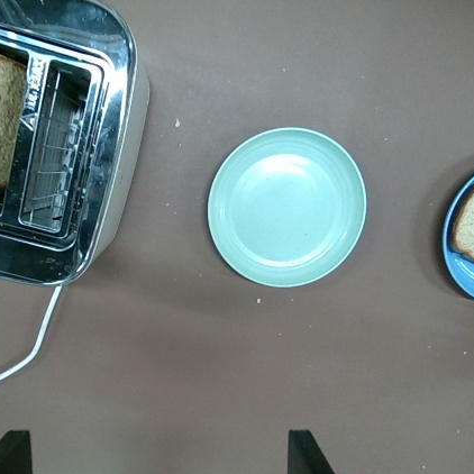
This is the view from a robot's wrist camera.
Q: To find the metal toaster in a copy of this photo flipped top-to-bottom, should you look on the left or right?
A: left
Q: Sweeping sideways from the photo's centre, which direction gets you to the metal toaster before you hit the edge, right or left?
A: left
